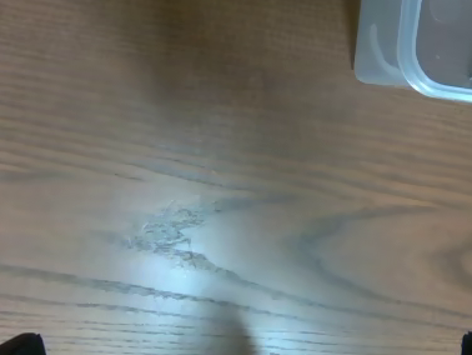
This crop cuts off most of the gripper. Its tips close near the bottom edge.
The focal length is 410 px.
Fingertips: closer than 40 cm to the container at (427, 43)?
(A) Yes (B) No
(A) Yes
